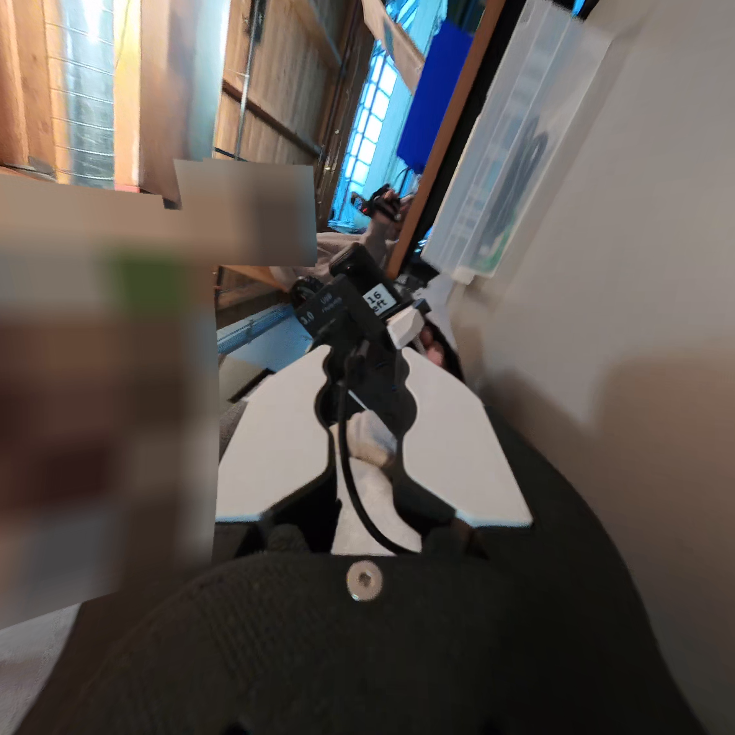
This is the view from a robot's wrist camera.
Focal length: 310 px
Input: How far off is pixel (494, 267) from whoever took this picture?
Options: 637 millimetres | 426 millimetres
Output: 426 millimetres
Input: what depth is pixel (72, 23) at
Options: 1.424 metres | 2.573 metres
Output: 1.424 metres
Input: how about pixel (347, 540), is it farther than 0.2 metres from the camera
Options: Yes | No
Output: Yes
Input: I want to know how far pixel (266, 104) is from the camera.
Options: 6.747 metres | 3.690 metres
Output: 3.690 metres
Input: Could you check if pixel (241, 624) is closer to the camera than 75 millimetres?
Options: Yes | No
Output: Yes
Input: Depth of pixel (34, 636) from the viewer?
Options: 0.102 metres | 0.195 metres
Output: 0.195 metres
